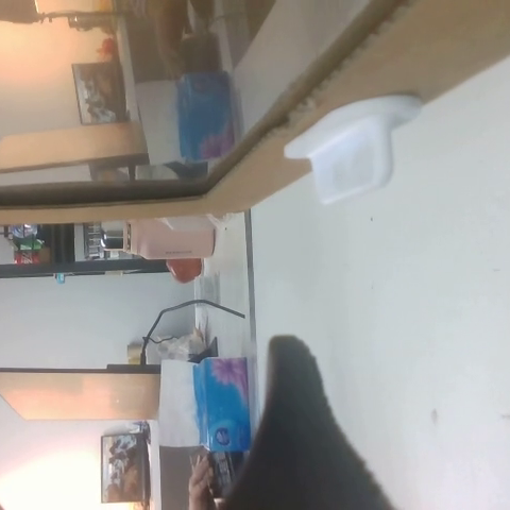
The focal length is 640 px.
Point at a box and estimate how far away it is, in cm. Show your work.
Location: (220, 377)
Edge pixels: (219, 359), (224, 452)
Span in the image = sqrt((224 - 219)^2 + (452 - 359)^2) = 93 px
True span ≈ 13.1 cm
Depth = focal length * true span / span in the image = 640 * 13.1 / 93 = 90.2 cm
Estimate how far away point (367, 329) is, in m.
0.501
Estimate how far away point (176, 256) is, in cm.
126.1
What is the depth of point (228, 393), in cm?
93.1
